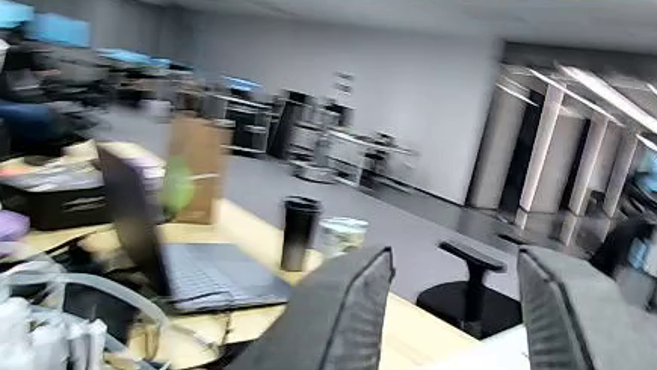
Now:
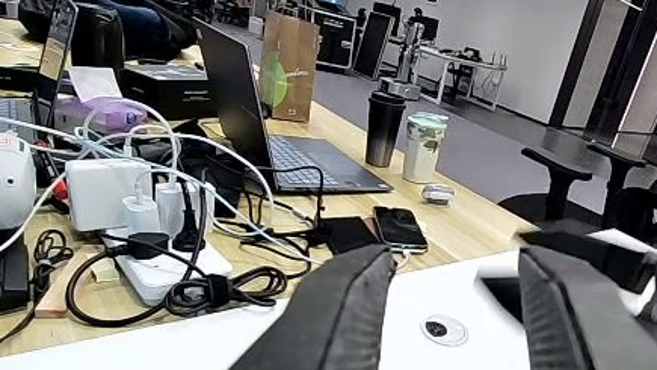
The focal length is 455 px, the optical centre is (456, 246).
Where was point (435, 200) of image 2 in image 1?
hidden
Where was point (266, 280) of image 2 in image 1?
out of view
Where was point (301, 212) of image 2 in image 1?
[205, 336]
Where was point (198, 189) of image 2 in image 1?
[84, 334]
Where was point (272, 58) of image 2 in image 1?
[177, 161]
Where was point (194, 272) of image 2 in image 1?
out of view
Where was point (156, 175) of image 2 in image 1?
[35, 322]
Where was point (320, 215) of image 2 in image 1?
[228, 339]
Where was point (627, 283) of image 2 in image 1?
out of view
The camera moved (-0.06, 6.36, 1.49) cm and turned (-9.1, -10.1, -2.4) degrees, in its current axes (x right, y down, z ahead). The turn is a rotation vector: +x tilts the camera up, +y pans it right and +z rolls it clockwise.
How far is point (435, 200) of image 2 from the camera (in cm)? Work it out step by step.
Same point in image 1: hidden, so can't triangulate
Depth by eye ≈ 96.8 cm
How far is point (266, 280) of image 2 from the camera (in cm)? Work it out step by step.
Same point in image 1: out of view, so can't triangulate
Depth by eye ≈ 56.0 cm
